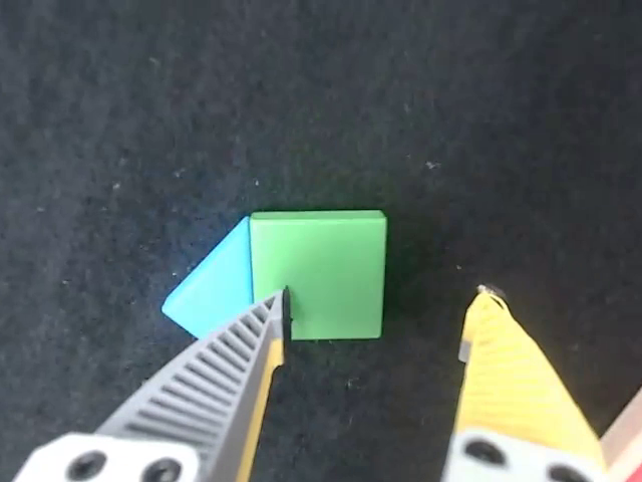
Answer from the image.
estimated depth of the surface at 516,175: 12.1cm
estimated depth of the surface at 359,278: 12.1cm
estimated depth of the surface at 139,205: 11.9cm
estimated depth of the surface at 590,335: 14.0cm
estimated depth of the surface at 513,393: 8.9cm
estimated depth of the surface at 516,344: 10.2cm
